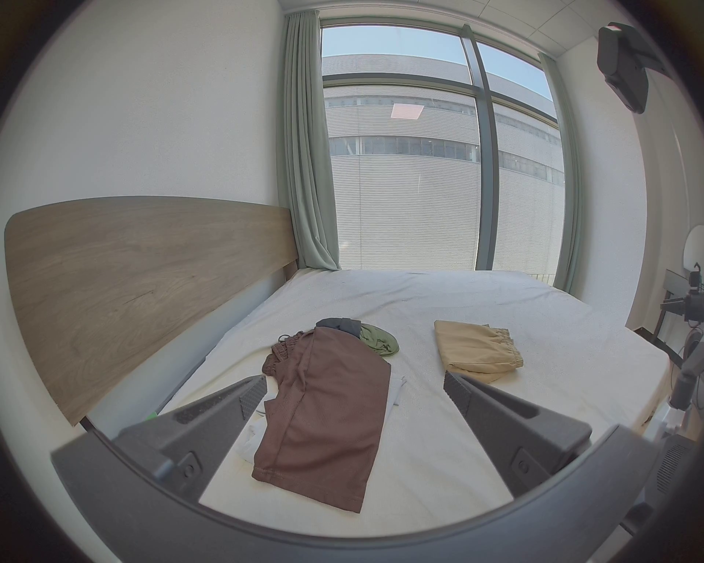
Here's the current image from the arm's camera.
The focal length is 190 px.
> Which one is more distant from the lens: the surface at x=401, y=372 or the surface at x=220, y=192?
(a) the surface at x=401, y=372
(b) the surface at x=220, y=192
b
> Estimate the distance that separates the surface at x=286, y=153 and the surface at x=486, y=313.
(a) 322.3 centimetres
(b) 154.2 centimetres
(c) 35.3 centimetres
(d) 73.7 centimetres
b
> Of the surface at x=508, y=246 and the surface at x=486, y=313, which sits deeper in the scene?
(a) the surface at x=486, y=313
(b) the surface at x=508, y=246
b
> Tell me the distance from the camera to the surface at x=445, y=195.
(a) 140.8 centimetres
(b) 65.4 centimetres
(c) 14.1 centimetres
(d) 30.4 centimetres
a
